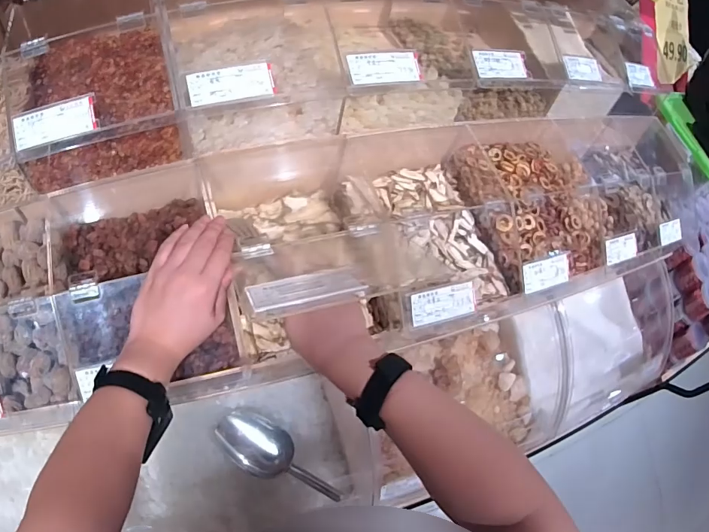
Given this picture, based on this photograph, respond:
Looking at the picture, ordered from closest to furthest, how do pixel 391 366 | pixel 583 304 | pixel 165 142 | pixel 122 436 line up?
1. pixel 122 436
2. pixel 391 366
3. pixel 165 142
4. pixel 583 304

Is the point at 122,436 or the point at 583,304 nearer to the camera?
the point at 122,436

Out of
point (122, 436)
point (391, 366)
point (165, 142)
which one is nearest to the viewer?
point (122, 436)

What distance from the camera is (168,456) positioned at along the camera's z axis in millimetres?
702

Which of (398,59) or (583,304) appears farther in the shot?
(583,304)

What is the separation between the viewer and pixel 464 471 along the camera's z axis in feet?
1.093

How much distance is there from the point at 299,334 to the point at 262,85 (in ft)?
0.891

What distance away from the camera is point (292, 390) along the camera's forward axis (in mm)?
820

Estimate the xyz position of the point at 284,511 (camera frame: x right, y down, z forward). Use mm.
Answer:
(-100, 422, 714)

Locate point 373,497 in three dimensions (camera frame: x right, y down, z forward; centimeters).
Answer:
(4.6, 35.5, 66.0)

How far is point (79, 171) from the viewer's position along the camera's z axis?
46.3cm

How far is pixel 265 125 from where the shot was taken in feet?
1.773

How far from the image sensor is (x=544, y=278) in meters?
0.615

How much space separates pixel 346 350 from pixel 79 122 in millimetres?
363

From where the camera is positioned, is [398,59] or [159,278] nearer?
[159,278]

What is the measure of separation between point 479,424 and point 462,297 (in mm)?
221

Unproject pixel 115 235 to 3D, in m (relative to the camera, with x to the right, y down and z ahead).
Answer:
(-0.301, -0.041, 0.532)

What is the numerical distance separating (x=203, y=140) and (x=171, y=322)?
9.01 inches

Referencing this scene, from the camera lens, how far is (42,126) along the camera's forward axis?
39.5 cm

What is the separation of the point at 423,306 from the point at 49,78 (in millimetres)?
583

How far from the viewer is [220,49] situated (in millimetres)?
578

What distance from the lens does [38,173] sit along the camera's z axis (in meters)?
0.437

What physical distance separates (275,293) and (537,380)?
2.247 ft
